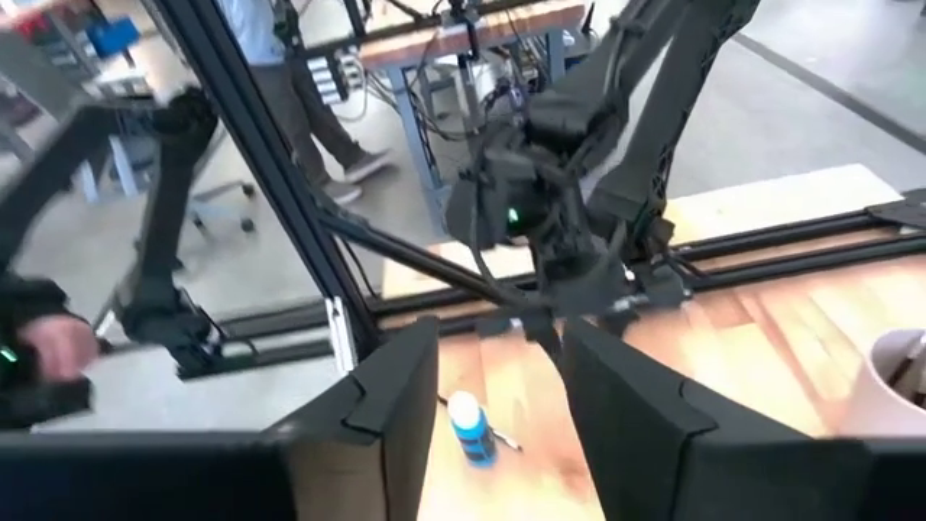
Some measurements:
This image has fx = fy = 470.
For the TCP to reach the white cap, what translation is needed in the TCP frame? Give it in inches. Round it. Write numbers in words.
Zero inches to the left, nine inches down, eleven inches forward.

